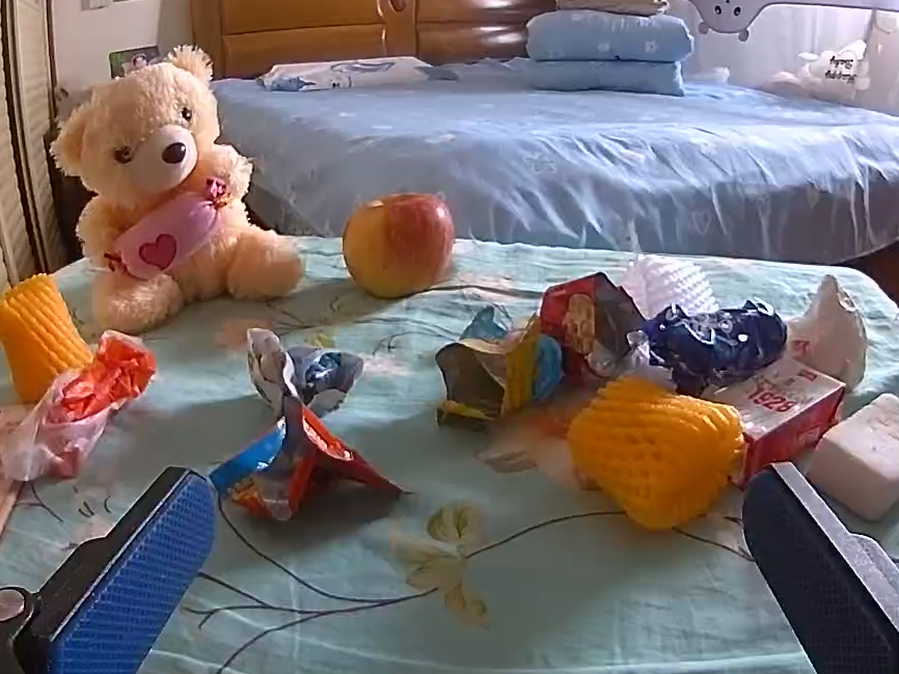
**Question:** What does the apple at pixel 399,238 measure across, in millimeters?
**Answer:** 90 mm.

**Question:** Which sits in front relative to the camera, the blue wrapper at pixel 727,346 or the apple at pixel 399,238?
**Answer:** The blue wrapper.

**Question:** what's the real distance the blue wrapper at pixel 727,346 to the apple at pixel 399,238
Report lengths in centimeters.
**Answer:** 27.1 cm.

